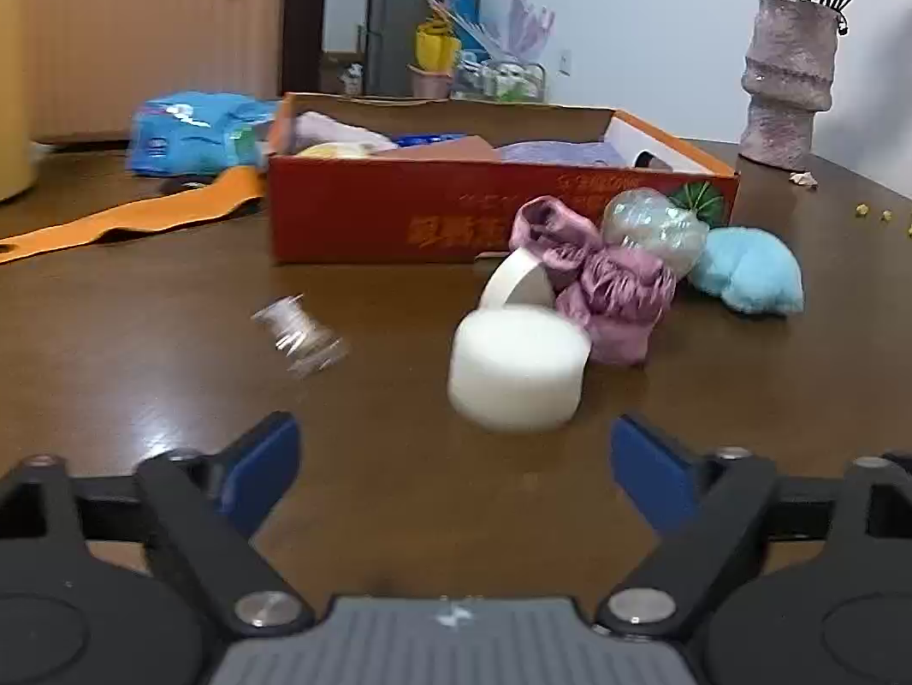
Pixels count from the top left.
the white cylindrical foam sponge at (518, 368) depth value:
25.5 centimetres
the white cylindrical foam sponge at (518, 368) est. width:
5.7 centimetres
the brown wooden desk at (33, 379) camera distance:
25.2 centimetres
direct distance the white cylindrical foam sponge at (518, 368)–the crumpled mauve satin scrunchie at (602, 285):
9.5 centimetres
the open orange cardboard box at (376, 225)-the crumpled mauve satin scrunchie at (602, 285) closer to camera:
the crumpled mauve satin scrunchie
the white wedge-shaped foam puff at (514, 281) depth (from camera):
33.6 centimetres
